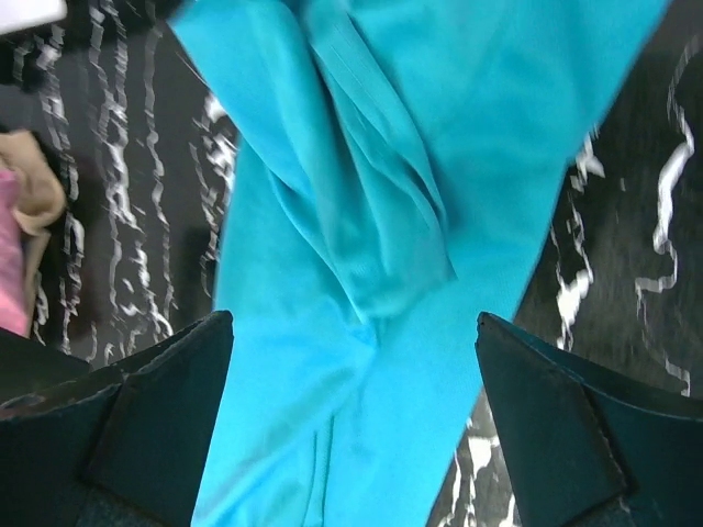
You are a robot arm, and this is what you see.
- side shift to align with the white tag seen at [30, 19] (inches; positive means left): 9
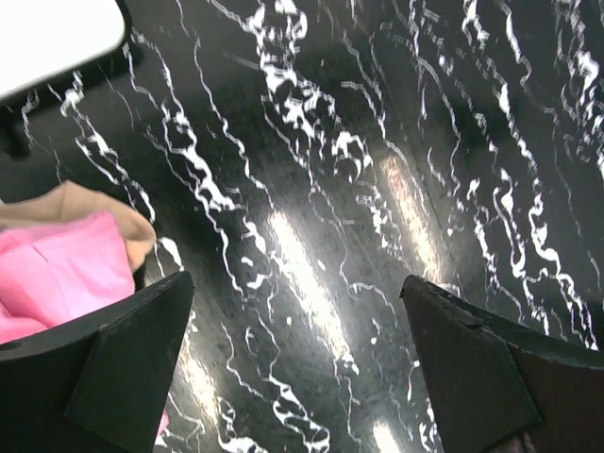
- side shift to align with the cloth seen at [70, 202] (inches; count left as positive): 7
